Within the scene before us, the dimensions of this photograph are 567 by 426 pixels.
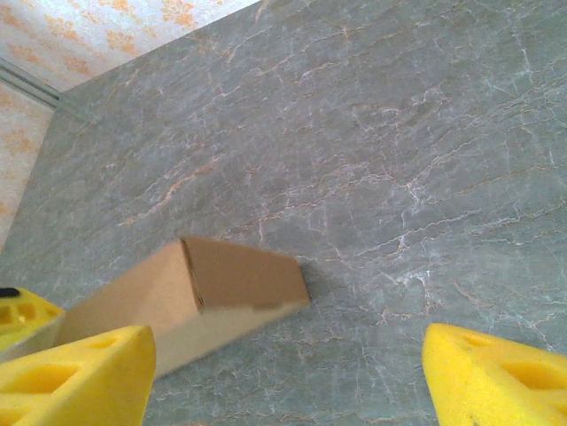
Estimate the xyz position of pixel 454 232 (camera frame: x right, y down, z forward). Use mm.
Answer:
(122, 16, 250)

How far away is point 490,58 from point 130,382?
0.326 metres

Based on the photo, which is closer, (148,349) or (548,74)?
(148,349)

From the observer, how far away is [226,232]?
0.366 m

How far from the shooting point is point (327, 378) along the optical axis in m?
0.264

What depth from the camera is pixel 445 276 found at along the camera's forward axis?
0.244m

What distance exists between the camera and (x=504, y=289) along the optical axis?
22.3 centimetres

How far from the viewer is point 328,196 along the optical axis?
1.036 ft

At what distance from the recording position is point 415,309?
0.812 ft

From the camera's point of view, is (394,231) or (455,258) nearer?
(455,258)

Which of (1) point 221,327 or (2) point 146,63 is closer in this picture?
(1) point 221,327

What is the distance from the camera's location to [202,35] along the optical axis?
522 mm

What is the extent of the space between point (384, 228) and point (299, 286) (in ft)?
0.275

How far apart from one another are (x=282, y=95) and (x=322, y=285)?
0.218 m

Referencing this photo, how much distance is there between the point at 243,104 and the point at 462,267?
0.302 meters

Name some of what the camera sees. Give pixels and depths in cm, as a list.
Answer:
- box (213, 287): 18.0 cm

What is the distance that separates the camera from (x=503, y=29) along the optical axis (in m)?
0.280

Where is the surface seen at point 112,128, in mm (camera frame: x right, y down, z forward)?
(-291, -137, 575)
